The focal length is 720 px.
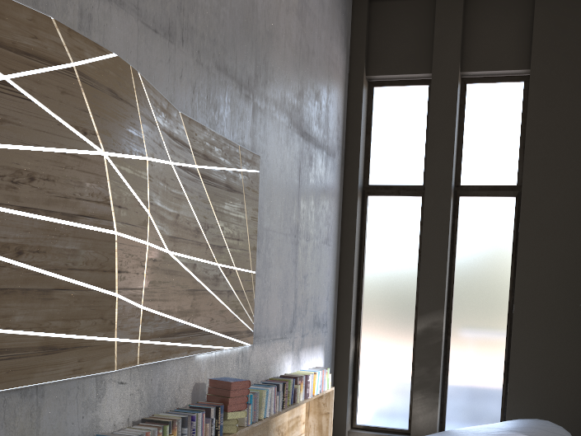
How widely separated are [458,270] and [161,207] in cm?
507

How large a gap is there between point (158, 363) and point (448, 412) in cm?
487

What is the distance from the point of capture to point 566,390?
24.8 feet

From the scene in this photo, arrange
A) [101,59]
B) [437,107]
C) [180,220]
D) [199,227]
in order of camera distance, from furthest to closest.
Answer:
[437,107] → [199,227] → [180,220] → [101,59]

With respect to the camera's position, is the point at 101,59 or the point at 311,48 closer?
the point at 101,59

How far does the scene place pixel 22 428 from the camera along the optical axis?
10.5 ft

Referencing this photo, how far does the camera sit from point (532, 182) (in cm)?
792

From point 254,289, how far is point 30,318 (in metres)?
2.92

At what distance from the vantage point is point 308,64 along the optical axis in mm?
7246

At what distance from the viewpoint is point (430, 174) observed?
27.2ft

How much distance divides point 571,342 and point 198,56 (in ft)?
16.6

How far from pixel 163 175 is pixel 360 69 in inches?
196

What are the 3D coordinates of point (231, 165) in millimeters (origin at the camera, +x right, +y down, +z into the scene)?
(-424, -371, 5420)

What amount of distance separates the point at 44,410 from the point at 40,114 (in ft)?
4.48

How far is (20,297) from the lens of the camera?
297 cm

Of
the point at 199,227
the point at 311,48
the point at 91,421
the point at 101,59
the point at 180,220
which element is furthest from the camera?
the point at 311,48

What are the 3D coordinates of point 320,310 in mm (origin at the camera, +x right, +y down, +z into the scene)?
(330, 994, 7805)

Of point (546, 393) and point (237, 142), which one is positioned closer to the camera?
point (237, 142)

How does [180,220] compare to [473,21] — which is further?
[473,21]

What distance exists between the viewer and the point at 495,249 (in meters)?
8.28

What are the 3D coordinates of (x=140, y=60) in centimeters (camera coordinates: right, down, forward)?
(-83, -86, 427)

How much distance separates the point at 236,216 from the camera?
549 centimetres

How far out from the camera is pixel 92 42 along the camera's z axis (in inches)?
132
